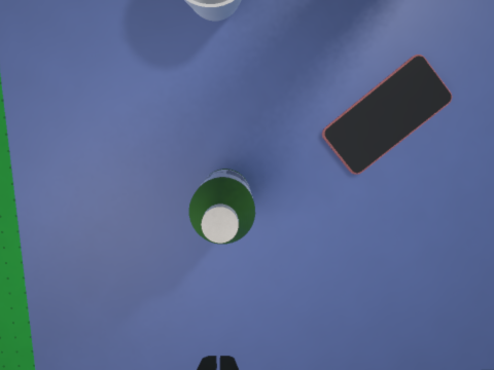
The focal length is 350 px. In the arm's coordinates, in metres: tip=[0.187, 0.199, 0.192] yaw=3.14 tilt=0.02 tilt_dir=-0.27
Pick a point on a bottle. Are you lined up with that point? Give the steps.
Bottle: pixel (222, 216)
Going straight down, the gripper lands at: (228, 228)
Offset right in the image: about -0.004 m
Offset up in the image: about 0.010 m
Image right, in the arm's axes = (cos(yaw), sin(yaw)) = (cos(3.14), sin(3.14)) = (-1.000, 0.002)
Image up, in the arm's axes = (-sin(yaw), cos(yaw)) = (-0.002, -1.000)
Move = offset right * image right + offset up * image up = -0.004 * (-1.000, 0.002) + 0.010 * (-0.002, -1.000) = (0.004, -0.010) m
Goal = tip + move = (0.187, 0.199) + (0.004, -0.010) = (0.191, 0.189) m
Distance to move = sqrt(0.004^2 + (-0.010)^2) = 0.011 m
Lined up (within 0.02 m)? 0.011 < 0.02, so yes
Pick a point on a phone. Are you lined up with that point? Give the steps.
Phone: pixel (387, 114)
Going straight down, the gripper lands at: (228, 228)
Offset right in the image: about 0.194 m
Offset up in the image: about 0.100 m
Image right, in the arm's axes = (cos(yaw), sin(yaw)) = (cos(3.14), sin(3.14)) = (-1.000, 0.002)
Image up, in the arm's axes = (-sin(yaw), cos(yaw)) = (-0.002, -1.000)
Move = offset right * image right + offset up * image up = 0.194 * (-1.000, 0.002) + 0.100 * (-0.002, -1.000) = (-0.194, -0.100) m
Goal = tip + move = (0.187, 0.199) + (-0.194, -0.100) = (-0.007, 0.099) m
Distance to move = sqrt((-0.194)^2 + (-0.100)^2) = 0.218 m
Lined up (within 0.02 m)? 0.218 >= 0.02, so no
